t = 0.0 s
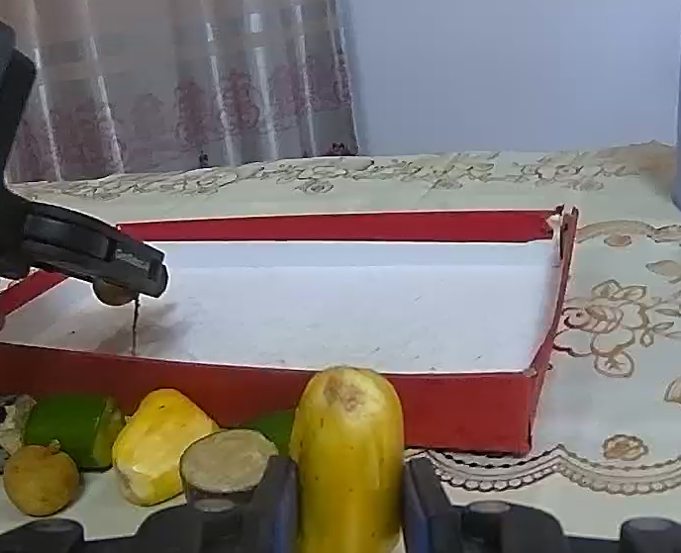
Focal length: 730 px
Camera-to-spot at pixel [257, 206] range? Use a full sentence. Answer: In camera coordinates, the spot at pixel [257, 206] has a depth of 644 mm.
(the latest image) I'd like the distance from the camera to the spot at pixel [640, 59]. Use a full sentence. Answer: Seen from the camera, the spot at pixel [640, 59] lies at a depth of 1120 mm.
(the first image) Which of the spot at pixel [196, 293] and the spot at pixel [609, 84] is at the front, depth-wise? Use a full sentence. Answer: In the depth comparison of the spot at pixel [196, 293] and the spot at pixel [609, 84], the closer one is the spot at pixel [196, 293].
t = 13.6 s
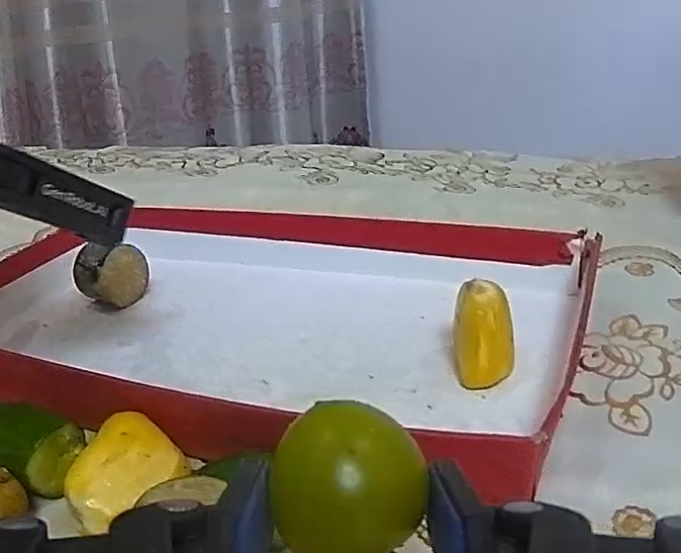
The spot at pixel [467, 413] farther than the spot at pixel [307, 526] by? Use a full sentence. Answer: From the camera, the spot at pixel [467, 413] is more distant than the spot at pixel [307, 526] by 170 mm.
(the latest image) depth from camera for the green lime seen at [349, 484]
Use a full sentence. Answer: From where the picture was taken, the green lime seen at [349, 484] is about 126 mm away.
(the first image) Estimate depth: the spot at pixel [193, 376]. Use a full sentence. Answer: The estimated depth of the spot at pixel [193, 376] from the camera is 302 mm.
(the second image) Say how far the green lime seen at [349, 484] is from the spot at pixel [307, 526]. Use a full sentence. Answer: Between the green lime seen at [349, 484] and the spot at pixel [307, 526], the distance is 11 mm.
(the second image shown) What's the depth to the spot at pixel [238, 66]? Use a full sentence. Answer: Along the camera's viewing axis, the spot at pixel [238, 66] is 1347 mm out.
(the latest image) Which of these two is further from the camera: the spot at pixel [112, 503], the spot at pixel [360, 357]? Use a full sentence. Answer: Given the spot at pixel [112, 503] and the spot at pixel [360, 357], the farther one from the lens is the spot at pixel [360, 357].
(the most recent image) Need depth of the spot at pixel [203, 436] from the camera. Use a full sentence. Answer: Looking through the camera, the spot at pixel [203, 436] is about 263 mm away.
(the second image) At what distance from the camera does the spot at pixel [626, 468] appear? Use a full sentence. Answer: The camera is separated from the spot at pixel [626, 468] by 258 mm.
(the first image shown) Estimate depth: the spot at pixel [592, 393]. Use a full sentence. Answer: The depth of the spot at pixel [592, 393] is 306 mm.
